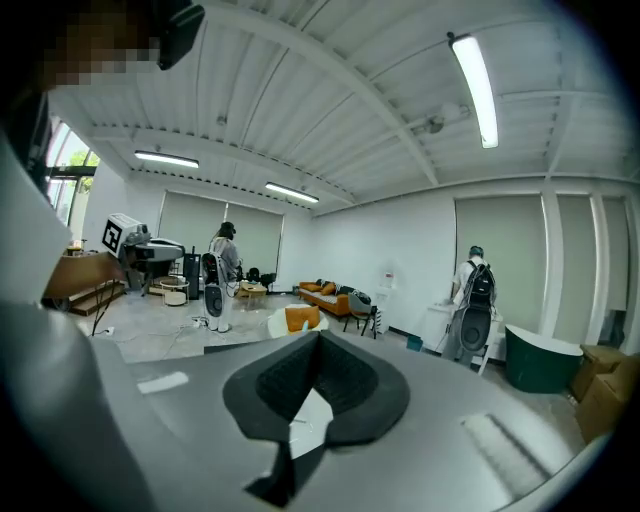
- In this image, which is closer: point (353, 306) or point (329, 175)? Reply in plain English.
- Between point (353, 306) and point (329, 175), the one that comes first in depth is point (353, 306).
- Depth to point (217, 182), please. Reply in plain English.
- Judging by eye, point (217, 182) is 3.14 m from the camera.
- If I'm looking through this camera, how far away is point (233, 144)? Reply in plain English.
- Point (233, 144) sits 1.85 m from the camera.
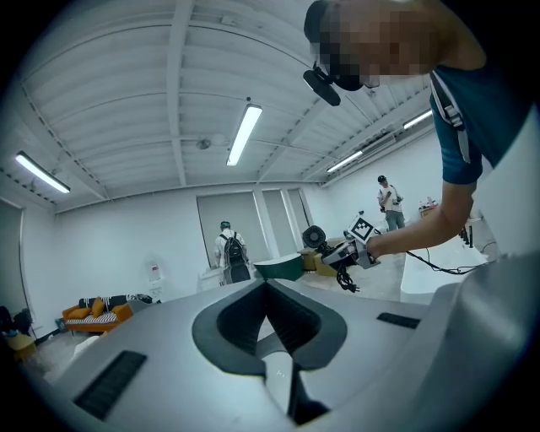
- In this image, which is closer: point (202, 231) or point (294, 113)? Reply in plain English.
- Between point (202, 231) and point (294, 113), the one that comes first in depth is point (294, 113).
- Depth to point (368, 194), please. Reply in plain English.
- Judging by eye, point (368, 194) is 3.74 m from the camera.
- If I'm looking through this camera, how far away is point (175, 134)? Reply in plain English.
- Point (175, 134) sits 1.24 m from the camera.
